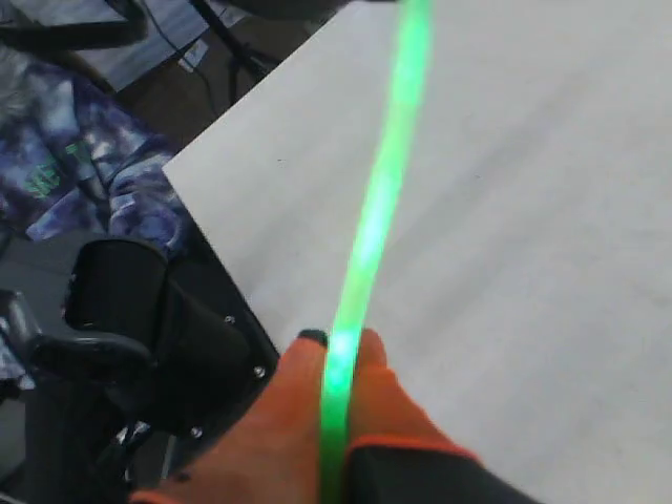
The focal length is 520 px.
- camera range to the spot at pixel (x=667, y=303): 32.0 cm
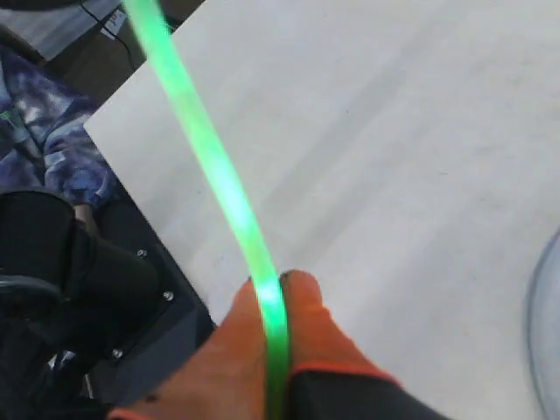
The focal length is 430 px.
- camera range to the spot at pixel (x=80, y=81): 201.5 cm
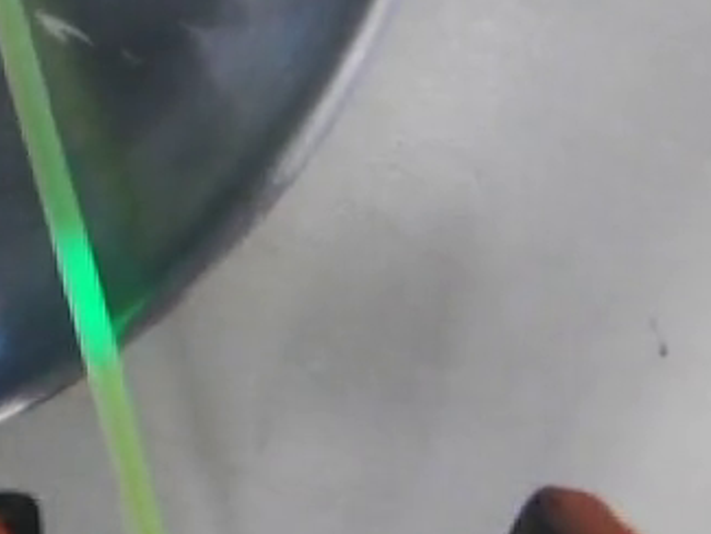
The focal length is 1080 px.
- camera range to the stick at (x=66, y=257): 16.3 cm
